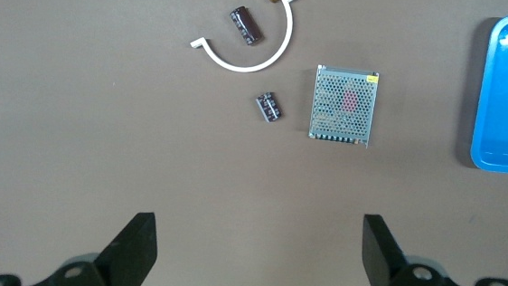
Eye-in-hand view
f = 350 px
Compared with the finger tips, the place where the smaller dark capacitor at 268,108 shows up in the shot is higher.
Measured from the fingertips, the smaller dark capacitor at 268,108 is 447 millimeters away.
